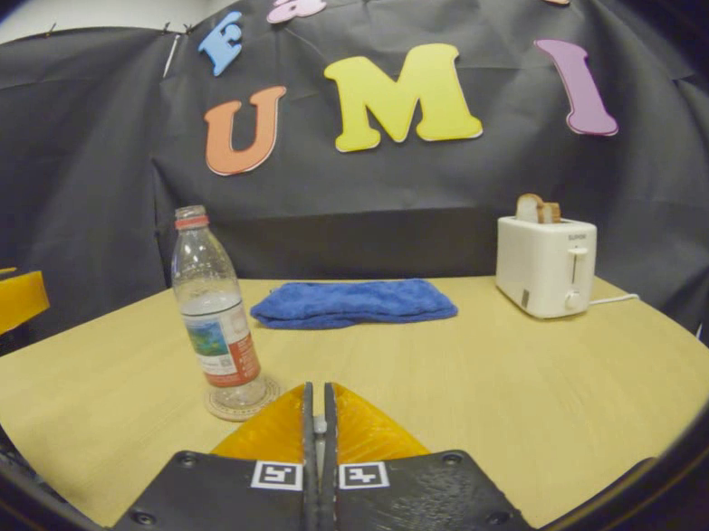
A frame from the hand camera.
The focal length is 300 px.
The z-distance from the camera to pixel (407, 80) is 582 millimeters.
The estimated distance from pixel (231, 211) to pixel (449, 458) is 874 millimeters.
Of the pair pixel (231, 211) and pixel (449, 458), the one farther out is pixel (231, 211).
